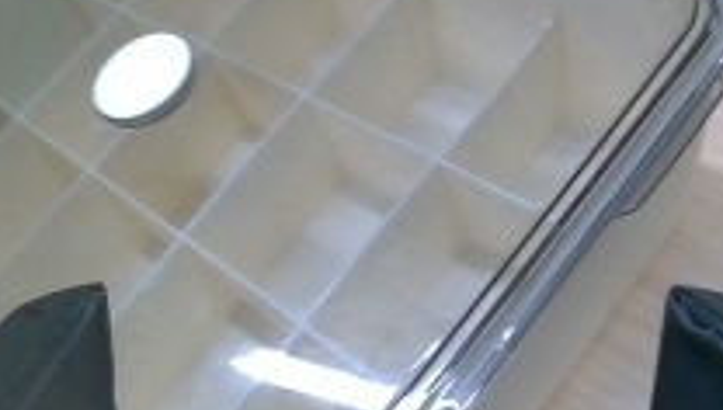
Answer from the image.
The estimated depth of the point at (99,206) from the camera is 27.8 centimetres.
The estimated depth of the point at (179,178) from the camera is 30.3 centimetres.
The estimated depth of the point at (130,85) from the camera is 23.9 centimetres.
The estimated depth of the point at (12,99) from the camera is 33.8 centimetres.
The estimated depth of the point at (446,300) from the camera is 25.2 centimetres.
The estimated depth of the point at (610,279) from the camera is 21.5 centimetres.
